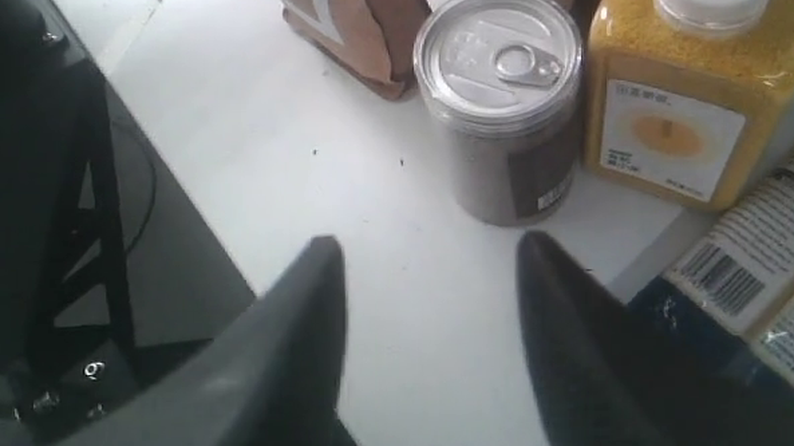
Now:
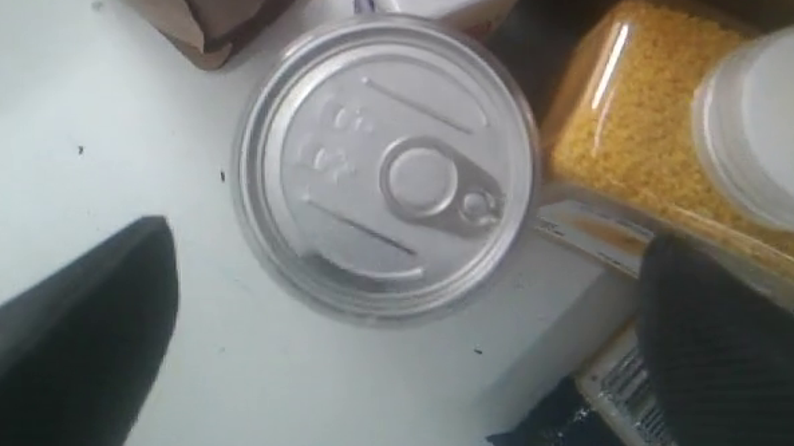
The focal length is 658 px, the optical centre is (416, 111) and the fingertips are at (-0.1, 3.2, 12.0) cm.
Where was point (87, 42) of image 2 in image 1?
[316, 94]
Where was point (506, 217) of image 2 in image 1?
[564, 73]
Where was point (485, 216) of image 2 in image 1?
[552, 74]
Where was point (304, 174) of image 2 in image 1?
[451, 66]
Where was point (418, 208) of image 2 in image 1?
[514, 75]
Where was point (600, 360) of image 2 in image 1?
[679, 260]
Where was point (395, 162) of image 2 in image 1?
[500, 56]
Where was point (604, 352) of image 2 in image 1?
[682, 257]
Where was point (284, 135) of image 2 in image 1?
[439, 50]
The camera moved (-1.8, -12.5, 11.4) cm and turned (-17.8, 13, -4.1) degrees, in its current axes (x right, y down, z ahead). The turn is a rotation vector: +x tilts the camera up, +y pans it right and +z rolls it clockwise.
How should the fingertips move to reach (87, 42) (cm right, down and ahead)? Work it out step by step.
Same point in image 1: (316, 94)
Lens distortion: small
Corrected for the turn = (316, 94) rotated by (17.8, -13, 4.1) degrees = (152, -143)
Shift in y = -143 - 42 = -185 px
Pixels from centre = -143 - 111 = -254 px
Depth = (focal length × move down - pixels from centre × move ahead) / shift = (658 × (-12.5) - (-254) × 11.4) / (-185) = (-8225 - (-2895.6)) / (-185) = -5329.4 / (-185) = 28.8 cm
Right of the camera ≈ -14.2 cm
Down from the camera ≈ -3.0 cm
Offset = (right, down, depth) - fingertips = (-14.2, -3.0, 28.8) - (-0.1, 3.2, 12.0) = (-14.1, -6.2, 16.8) cm
Between the fingers? no
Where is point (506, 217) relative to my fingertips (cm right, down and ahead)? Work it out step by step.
Same point in image 1: (564, 73)
Lens distortion: small
Corrected for the turn = (564, 73) rotated by (17.8, -13, 4.1) degrees = (426, -134)
Shift in y = -134 - 217 = -351 px
Pixels from centre = -134 - 111 = -245 px
Depth = (focal length × move down - pixels from centre × move ahead) / shift = (658 × (-12.5) - (-245) × 11.4) / (-351) = (-8225 - (-2793)) / (-351) = -5432 / (-351) = 15.5 cm
Right of the camera = (x - centre x) × depth / focal length = (506 - 416) × 15.5 / 658 = 2.1 cm
Down from the camera = (y - centre y) × depth / focal length = (217 - 111) × 15.5 / 658 = 2.5 cm
Offset = (right, down, depth) - fingertips = (2.1, 2.5, 15.5) - (-0.1, 3.2, 12.0) = (2.2, -0.7, 3.5) cm
Between the fingers? no
